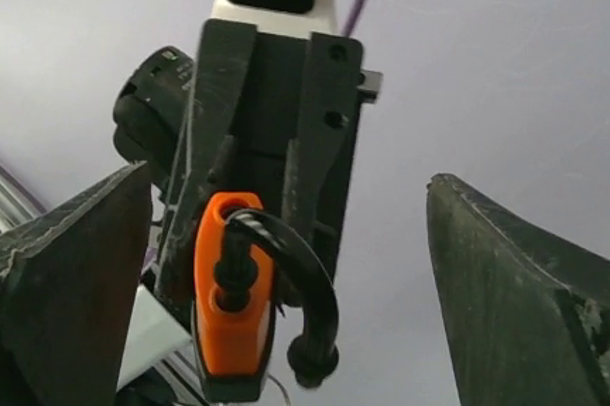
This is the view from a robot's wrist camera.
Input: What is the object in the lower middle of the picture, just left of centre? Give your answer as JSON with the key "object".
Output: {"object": "orange and black padlock-like item with a curved black bar"}
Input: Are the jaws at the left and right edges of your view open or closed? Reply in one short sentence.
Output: My gripper is open, with a wide gap between its jaws.
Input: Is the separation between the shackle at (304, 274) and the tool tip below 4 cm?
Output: yep
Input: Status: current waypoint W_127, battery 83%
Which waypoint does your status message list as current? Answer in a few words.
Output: Waypoint W_127
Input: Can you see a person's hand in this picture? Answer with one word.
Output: No
